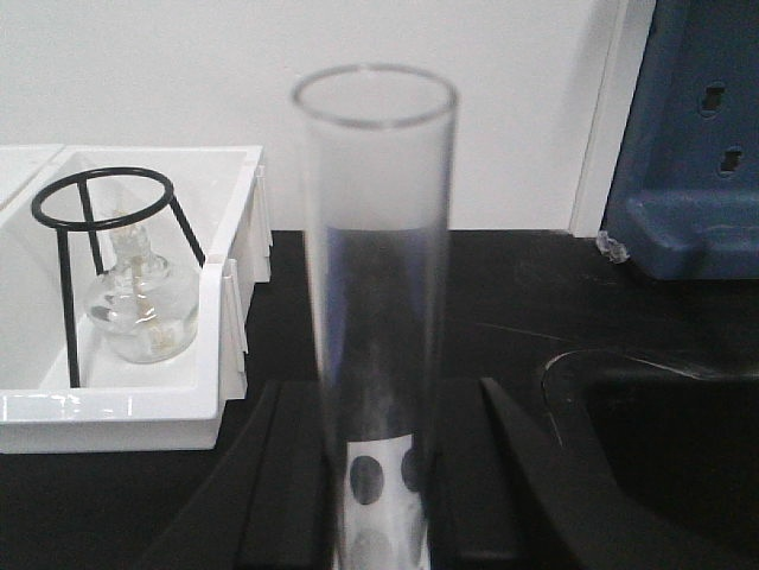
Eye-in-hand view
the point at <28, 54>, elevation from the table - 17 cm
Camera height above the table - 30 cm
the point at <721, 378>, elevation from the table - 0 cm
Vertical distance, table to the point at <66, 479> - 0 cm
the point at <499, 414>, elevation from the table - 23 cm
